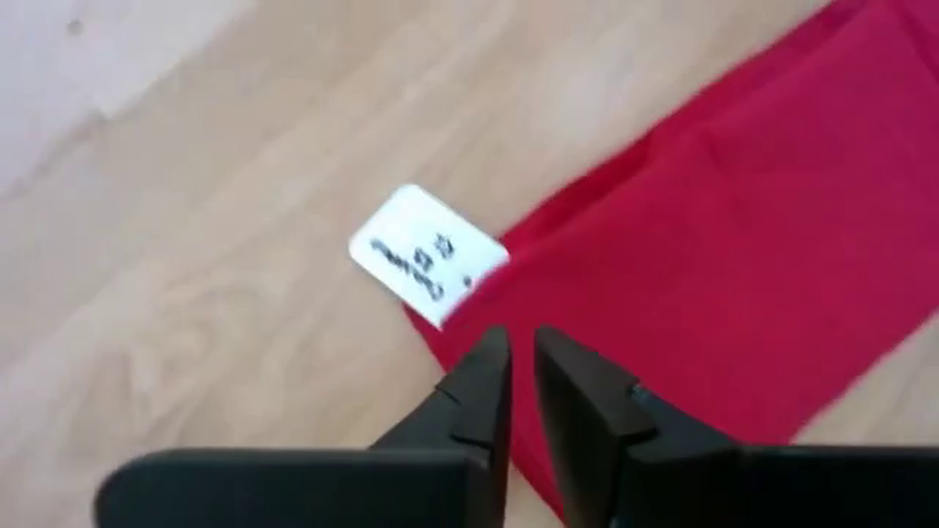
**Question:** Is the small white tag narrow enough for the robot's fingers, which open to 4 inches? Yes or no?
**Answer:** yes

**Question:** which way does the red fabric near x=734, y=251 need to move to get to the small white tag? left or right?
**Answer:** left

